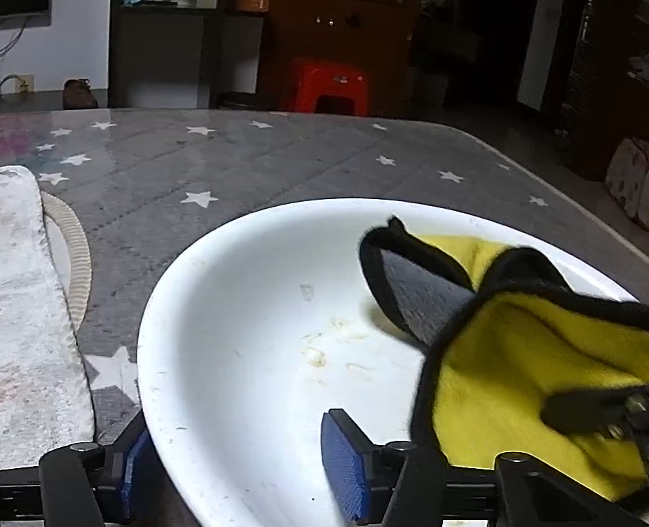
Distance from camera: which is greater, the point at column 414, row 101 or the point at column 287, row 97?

The point at column 414, row 101.

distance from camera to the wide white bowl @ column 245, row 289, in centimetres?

20.2 centimetres.

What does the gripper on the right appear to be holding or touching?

A yellow and grey cloth with black edging

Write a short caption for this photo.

A robot gripper works with a two-tone cloth at a white bowl on a star-patterned tabletop.

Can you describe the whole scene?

A large white bowl with a few stains inside sits on a grey table covering printed with white stars, with a yellow and grey cloth hanging over its right side. Black gripper parts with blue pads reach in from the bottom edge, and a whitish cloth lies on the left. In the background there is a red plastic stool in front of brown wooden furniture.

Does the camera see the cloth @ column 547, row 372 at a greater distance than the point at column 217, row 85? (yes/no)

No.

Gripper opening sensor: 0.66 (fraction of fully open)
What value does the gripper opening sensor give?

0.66 of fully open

